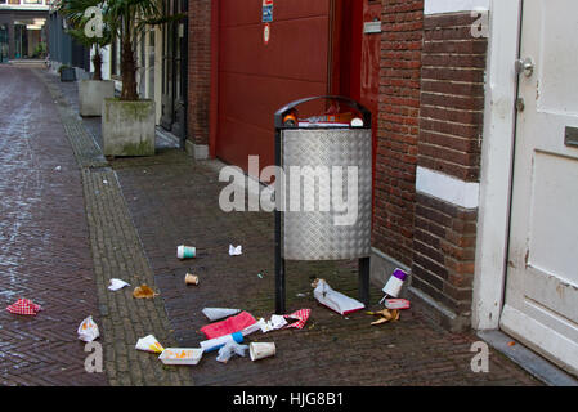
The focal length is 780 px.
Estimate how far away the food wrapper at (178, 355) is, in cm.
424.6
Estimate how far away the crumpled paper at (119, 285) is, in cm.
571.1
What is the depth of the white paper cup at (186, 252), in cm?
643.0
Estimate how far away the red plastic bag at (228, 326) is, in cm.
478.9
